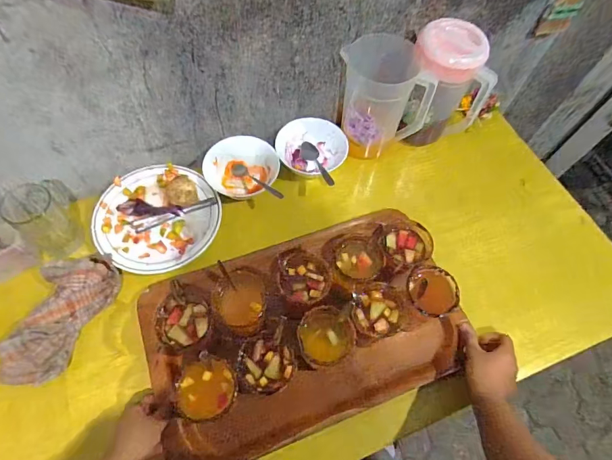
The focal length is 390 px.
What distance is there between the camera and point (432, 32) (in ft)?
2.260

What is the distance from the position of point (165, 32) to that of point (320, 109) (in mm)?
350

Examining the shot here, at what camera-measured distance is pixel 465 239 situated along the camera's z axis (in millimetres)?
770

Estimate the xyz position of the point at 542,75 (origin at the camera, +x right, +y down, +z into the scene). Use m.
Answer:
(0.612, -0.400, 1.009)

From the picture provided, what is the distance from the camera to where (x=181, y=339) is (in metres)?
0.533

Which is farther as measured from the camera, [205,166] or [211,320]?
[205,166]

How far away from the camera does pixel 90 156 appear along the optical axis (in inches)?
27.40

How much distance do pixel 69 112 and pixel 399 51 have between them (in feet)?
1.860

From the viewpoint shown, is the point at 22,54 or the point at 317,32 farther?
the point at 317,32

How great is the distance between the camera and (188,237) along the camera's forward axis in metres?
0.697

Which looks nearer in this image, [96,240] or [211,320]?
[211,320]

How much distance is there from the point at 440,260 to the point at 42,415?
738 mm

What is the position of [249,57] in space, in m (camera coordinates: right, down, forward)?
(-0.093, -0.283, 0.638)

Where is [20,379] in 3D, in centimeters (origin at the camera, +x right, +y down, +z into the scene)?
(-41.9, 21.9, 57.1)

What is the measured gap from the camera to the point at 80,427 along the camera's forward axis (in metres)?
0.559

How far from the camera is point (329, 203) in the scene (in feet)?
2.670

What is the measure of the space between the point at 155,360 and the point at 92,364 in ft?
0.338

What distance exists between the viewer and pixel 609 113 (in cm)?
107.7

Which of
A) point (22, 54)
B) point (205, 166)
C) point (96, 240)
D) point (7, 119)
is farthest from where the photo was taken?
point (205, 166)

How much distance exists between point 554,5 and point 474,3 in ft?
0.711

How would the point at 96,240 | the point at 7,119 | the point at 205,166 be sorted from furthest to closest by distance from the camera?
the point at 205,166, the point at 96,240, the point at 7,119

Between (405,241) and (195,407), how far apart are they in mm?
386

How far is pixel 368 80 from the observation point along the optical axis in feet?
2.228
